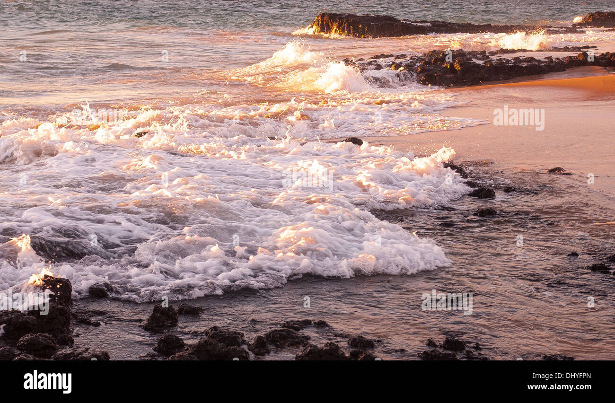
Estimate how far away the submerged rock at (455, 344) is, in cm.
397.3
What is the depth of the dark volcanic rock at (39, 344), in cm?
384.9
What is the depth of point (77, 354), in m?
3.732
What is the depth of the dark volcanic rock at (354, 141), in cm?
1030.5
